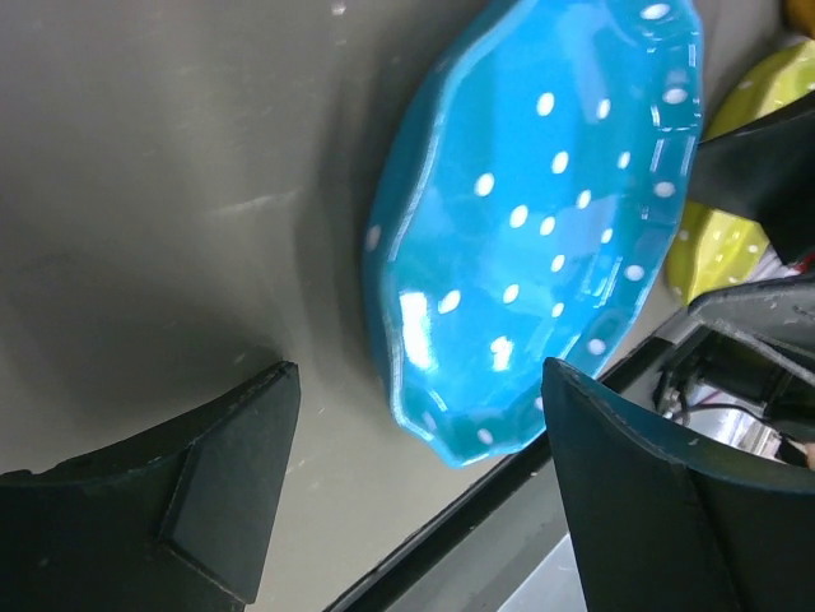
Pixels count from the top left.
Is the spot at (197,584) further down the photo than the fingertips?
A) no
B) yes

B

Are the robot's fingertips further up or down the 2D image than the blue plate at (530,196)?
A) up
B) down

B

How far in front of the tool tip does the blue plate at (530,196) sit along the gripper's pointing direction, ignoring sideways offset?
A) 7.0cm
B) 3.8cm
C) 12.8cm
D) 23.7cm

A

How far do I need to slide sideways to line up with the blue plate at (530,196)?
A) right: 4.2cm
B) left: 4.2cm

A

